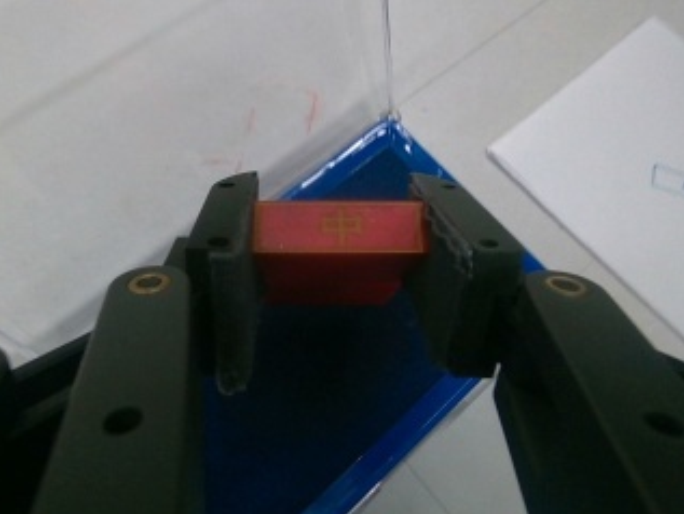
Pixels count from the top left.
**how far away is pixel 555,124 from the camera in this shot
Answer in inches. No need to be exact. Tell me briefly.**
Depth: 8 inches.

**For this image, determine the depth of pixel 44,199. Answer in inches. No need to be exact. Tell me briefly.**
That's 6 inches.

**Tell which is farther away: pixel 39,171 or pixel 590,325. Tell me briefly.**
Pixel 39,171 is the more distant one.

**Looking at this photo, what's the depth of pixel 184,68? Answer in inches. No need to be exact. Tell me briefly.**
About 7 inches.

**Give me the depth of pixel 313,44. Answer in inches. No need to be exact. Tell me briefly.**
8 inches, roughly.

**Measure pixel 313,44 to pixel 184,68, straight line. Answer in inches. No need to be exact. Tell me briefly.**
Roughly 2 inches.

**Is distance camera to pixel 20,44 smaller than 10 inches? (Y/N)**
Y

